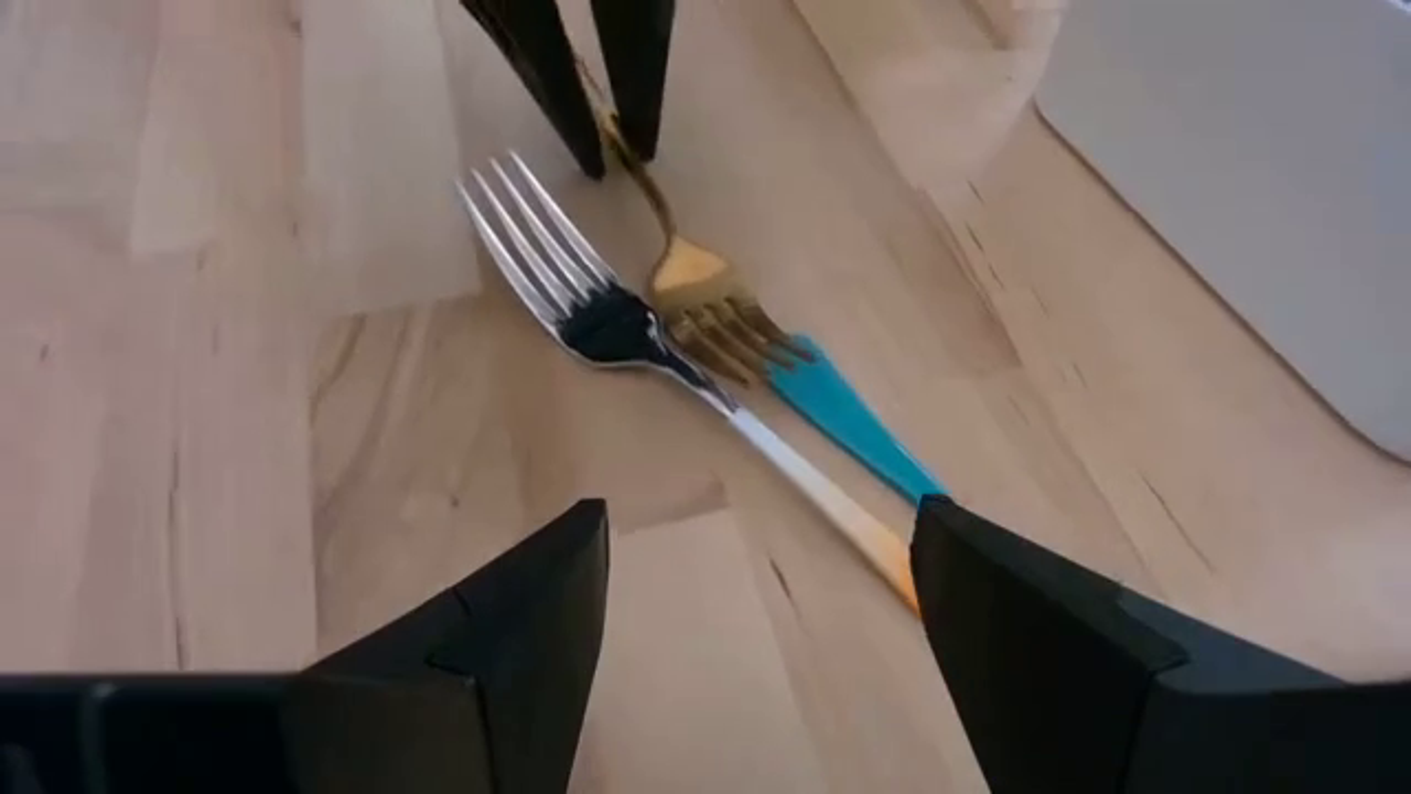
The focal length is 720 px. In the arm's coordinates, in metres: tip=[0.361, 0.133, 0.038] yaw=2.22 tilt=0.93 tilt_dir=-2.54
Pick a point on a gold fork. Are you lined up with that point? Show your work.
Gold fork: at (722, 327)
Spot straight below the gripper: (735, 623)
Offset right in the picture ≈ -0.003 m
Offset up in the picture ≈ 0.079 m
Picture right, in the arm's axes = (cos(yaw), sin(yaw)) = (cos(2.22), sin(2.22)) = (-0.605, 0.797)
Picture up, in the arm's axes = (-sin(yaw), cos(yaw)) = (-0.797, -0.605)
Move = offset right × picture right + offset up × picture up = -0.003 × (-0.605, 0.797) + 0.079 × (-0.797, -0.605) = (-0.061, -0.050) m
Target = tip + move = (0.361, 0.133) + (-0.061, -0.050) = (0.300, 0.083) m
Distance to move = √((-0.061)² + (-0.050)²) = 0.079 m
Lined up (within 0.02 m)? 0.079 ≥ 0.02, so no
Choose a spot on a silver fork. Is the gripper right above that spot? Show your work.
Silver fork: at (589, 312)
Spot straight below the gripper: (735, 623)
Offset right in the picture ≈ -0.039 m
Offset up in the picture ≈ 0.081 m
Picture right, in the arm's axes = (cos(yaw), sin(yaw)) = (cos(2.22), sin(2.22)) = (-0.605, 0.797)
Picture up, in the arm's axes = (-sin(yaw), cos(yaw)) = (-0.797, -0.605)
Move = offset right × picture right + offset up × picture up = -0.039 × (-0.605, 0.797) + 0.081 × (-0.797, -0.605) = (-0.041, -0.080) m
Target = tip + move = (0.361, 0.133) + (-0.041, -0.080) = (0.320, 0.053) m
Distance to move = √((-0.041)² + (-0.080)²) = 0.090 m
Lined up (within 0.02 m)? 0.090 ≥ 0.02, so no
